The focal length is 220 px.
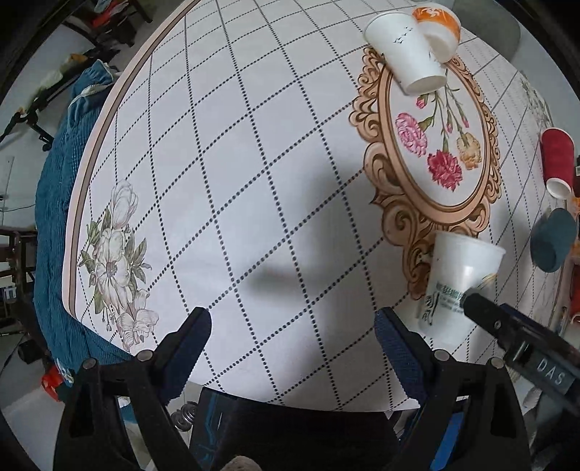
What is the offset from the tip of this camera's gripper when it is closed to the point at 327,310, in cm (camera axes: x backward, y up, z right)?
(-10.2, -3.5, 3.8)

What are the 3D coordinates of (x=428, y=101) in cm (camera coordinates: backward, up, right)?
(-20.4, 18.9, 17.8)

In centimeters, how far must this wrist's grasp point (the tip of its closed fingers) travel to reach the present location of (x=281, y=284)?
10.5

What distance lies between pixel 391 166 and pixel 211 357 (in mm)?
315

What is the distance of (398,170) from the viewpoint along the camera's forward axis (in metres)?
0.22

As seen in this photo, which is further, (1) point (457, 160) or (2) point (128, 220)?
(2) point (128, 220)

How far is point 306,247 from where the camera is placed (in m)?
0.23

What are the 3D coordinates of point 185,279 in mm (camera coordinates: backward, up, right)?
(-239, -40, -127)

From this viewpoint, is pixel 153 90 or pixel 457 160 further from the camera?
pixel 153 90

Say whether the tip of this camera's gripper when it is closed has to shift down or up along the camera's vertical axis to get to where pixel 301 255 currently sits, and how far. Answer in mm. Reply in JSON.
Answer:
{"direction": "up", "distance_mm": 25}

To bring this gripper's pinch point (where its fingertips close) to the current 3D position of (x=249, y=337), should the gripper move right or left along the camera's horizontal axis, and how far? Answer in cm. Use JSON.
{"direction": "left", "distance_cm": 4.9}

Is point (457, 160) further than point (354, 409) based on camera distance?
No

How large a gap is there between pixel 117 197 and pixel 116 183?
0.072ft

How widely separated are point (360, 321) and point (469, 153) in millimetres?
262

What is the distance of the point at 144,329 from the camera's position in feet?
0.80

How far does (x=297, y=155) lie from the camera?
23.0 centimetres

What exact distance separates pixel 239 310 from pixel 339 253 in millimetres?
128

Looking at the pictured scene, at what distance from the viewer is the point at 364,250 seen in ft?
0.76

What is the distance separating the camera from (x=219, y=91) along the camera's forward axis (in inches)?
9.00

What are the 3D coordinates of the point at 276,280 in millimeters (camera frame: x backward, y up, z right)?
(-235, -37, -17)

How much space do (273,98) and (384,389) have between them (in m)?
0.40

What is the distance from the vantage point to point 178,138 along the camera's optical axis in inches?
9.21

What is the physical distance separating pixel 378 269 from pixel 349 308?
53 millimetres

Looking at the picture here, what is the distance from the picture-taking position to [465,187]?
0.688 feet

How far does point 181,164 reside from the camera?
235mm
